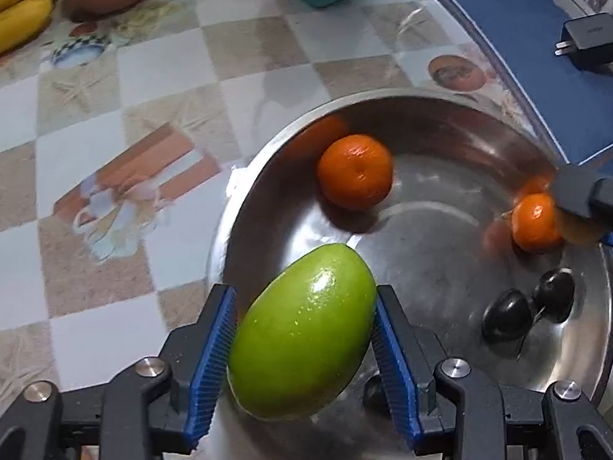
If the items were listed from top to bottom as they appear in the image, would the green fruit at [299, 347] come after the orange at [355, 167]?
Yes.
In 'the orange at [355, 167] is ___ the camera than the green fruit at [299, 347]', which phrase, closer to or farther from, would make the sentence wrong?
Closer to.
To push the bowl at [464, 165] off the nearer of the photo's left and right edges, which side of it do I poke, right or left?
Left.
In normalised coordinates running from -1 at the left edge to +1 at the right edge, is the bowl at [464, 165]'s horizontal coordinate positive or negative?
Positive.
